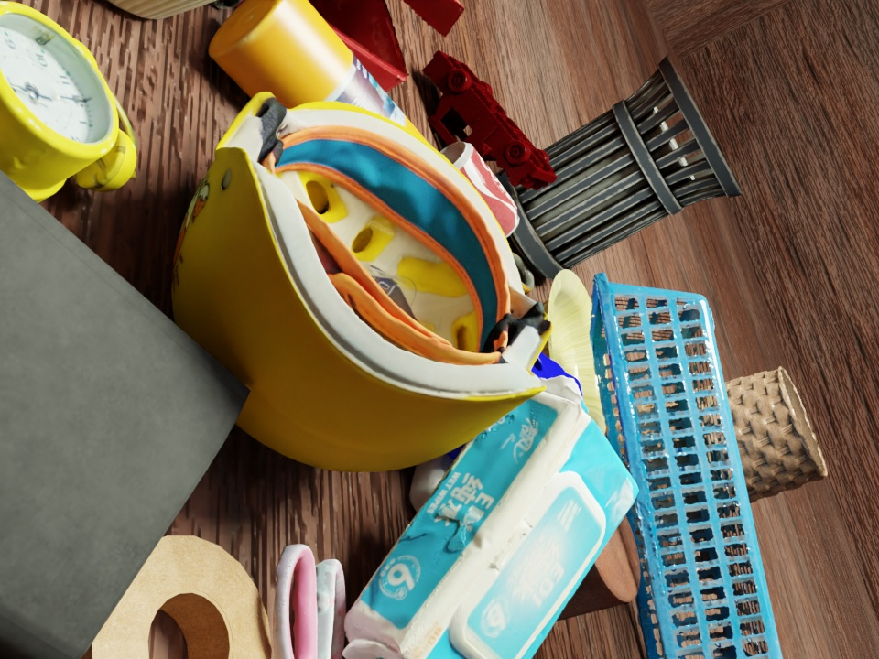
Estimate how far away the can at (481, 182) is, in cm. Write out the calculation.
Edges: (452, 143), (516, 227)
Real span ~ 10.4 cm
Span in pixels = sqrt((516 - 452)**2 + (227 - 143)**2) = 106 px
Focal length ~ 840 px
Distance = focal length * real span / span in pixels = 840 * 10.4 / 106 = 82.4 cm
